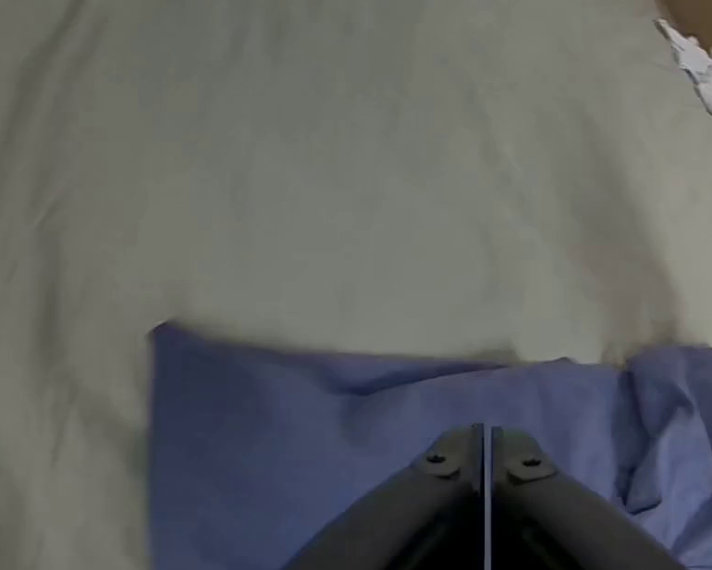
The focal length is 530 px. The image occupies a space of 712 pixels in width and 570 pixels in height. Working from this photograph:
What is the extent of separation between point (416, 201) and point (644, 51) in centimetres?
56.3

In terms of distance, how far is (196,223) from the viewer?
0.247 metres

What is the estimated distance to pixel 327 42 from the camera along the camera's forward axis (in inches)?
13.40

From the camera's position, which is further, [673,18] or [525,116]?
[673,18]

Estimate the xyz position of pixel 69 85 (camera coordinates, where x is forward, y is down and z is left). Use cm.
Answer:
(24.7, -9.7, 15.9)

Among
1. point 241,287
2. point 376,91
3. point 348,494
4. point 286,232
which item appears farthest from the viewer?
point 376,91

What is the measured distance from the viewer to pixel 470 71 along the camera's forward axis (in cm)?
39.5

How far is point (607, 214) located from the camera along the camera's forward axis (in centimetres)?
38.5

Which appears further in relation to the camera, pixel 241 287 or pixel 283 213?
pixel 283 213

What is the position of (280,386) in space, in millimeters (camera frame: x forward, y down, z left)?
(226, 44, 33)

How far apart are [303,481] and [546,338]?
0.171 metres

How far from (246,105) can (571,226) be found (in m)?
0.242

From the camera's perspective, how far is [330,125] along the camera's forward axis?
0.308 m

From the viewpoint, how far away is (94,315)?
0.210 meters

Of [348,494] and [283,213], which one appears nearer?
[348,494]

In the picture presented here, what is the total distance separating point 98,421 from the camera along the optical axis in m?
0.193

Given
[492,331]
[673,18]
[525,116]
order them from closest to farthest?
[492,331]
[525,116]
[673,18]

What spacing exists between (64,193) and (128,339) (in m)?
0.075

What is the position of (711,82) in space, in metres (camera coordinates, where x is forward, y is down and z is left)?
(0.649, -0.315, -0.555)

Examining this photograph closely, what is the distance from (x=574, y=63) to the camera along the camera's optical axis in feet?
1.607

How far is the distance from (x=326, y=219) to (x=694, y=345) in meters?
0.308

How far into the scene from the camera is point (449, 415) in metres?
0.241

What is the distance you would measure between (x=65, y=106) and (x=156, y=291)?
4.39 inches
